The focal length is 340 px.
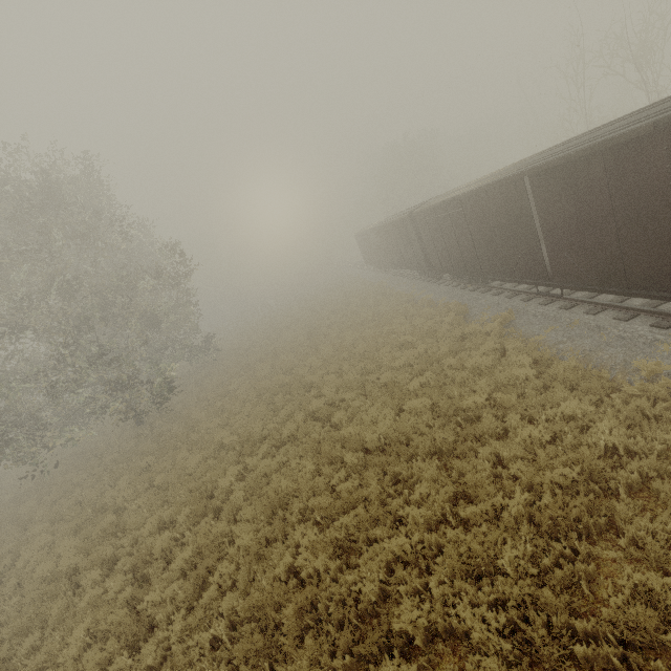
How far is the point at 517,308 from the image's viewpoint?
1327 cm

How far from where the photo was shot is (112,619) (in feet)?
23.6

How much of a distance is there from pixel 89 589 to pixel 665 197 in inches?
620

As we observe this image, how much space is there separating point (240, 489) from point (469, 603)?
7.25 meters

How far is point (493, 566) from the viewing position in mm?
5395

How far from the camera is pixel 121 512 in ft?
40.2

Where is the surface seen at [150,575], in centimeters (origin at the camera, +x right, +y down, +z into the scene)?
(-465, 602, 844)

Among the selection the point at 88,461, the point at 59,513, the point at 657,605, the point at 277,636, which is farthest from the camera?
the point at 88,461

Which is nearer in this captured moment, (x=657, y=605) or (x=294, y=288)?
(x=657, y=605)

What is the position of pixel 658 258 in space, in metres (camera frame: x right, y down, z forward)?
(6.97, -1.66, 7.23)

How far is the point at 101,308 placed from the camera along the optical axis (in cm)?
1748

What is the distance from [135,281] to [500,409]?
58.9 feet

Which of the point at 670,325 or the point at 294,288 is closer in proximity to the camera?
the point at 670,325

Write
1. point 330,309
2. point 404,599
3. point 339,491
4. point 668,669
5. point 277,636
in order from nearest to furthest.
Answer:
point 668,669 < point 404,599 < point 277,636 < point 339,491 < point 330,309

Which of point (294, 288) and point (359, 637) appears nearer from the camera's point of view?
point (359, 637)

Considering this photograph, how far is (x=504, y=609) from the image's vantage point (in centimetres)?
502

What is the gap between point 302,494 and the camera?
8.55 metres

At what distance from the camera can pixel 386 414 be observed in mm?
10445

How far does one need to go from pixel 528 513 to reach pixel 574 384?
157 inches

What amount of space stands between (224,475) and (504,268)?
1278cm

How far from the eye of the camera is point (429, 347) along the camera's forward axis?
1405 centimetres

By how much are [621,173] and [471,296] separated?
9820mm
